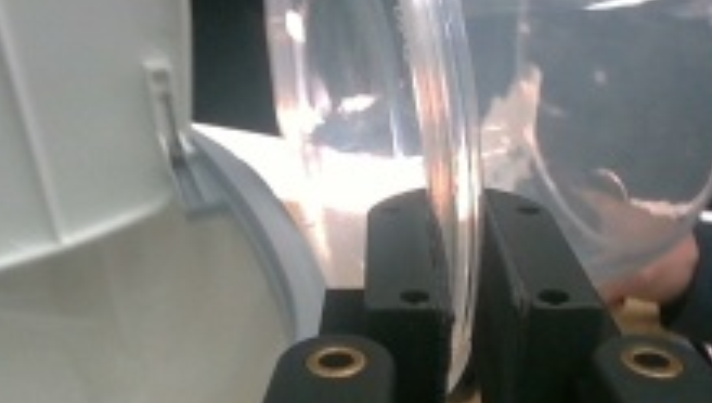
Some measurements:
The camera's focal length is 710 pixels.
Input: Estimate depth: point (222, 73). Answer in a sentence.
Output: Point (222, 73) sits about 61.7in away.
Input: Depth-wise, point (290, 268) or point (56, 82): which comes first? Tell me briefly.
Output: Point (290, 268).
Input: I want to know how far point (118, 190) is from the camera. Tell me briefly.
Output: Looks like 8.9in.
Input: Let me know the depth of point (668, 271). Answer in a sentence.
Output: The camera is 16.5in from point (668, 271).
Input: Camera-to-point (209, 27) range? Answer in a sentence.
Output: It's 59.5in away.
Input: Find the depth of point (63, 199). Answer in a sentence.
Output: The depth is 8.7in.
